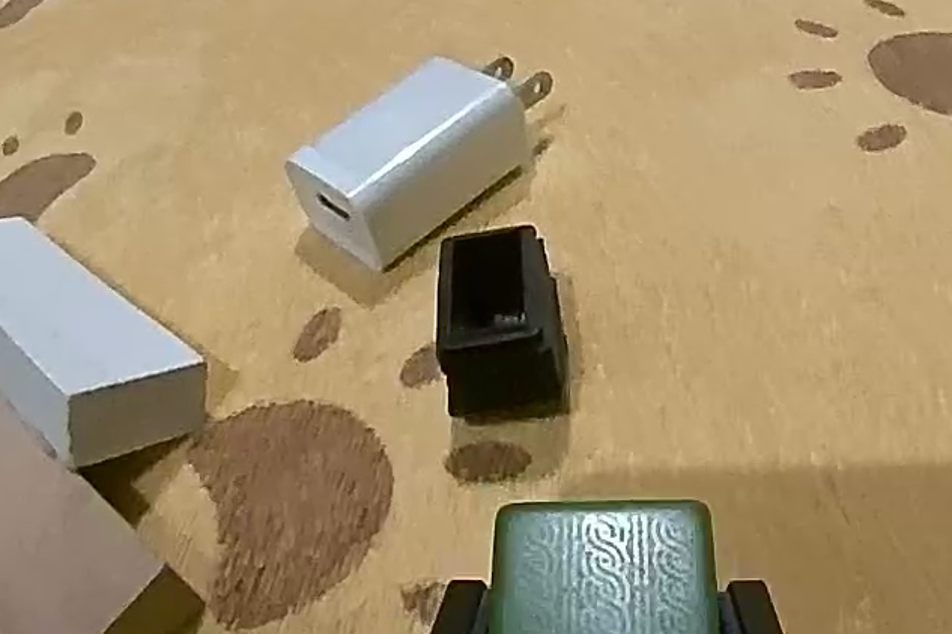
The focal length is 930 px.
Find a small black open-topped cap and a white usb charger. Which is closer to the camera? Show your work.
Small black open-topped cap: pixel (501, 322), depth ≈ 14.3 cm
White usb charger: pixel (411, 161), depth ≈ 17.3 cm
Comparison: 14.3 < 17.3
Closer to the camera: small black open-topped cap
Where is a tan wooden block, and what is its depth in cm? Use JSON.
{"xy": [32, 529], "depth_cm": 13.0}
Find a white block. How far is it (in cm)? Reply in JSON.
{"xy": [62, 341], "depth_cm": 14.6}
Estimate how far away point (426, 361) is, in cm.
16.6
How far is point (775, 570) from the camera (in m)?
0.135
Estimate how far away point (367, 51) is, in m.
0.241
